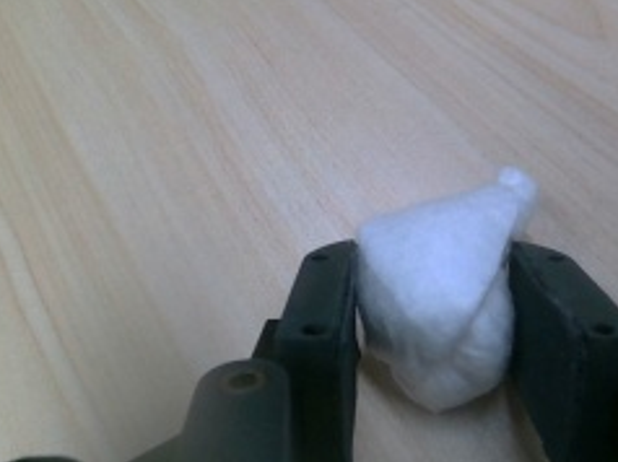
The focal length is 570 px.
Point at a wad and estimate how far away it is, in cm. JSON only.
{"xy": [445, 299], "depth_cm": 8.6}
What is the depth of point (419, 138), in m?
0.140
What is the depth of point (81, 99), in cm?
16.2
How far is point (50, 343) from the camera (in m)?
0.125
